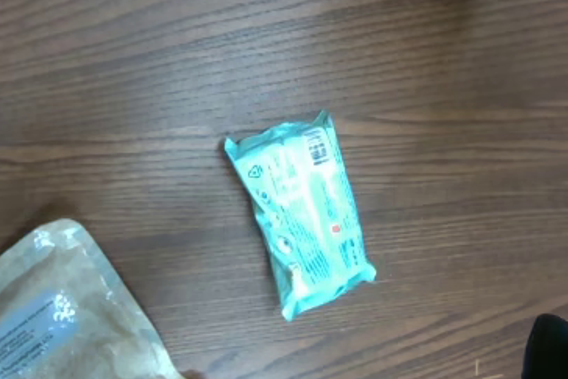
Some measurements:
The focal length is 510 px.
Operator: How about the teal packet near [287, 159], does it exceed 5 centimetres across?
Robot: Yes
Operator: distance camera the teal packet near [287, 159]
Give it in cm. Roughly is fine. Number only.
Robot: 35
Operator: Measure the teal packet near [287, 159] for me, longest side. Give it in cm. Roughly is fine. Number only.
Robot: 12
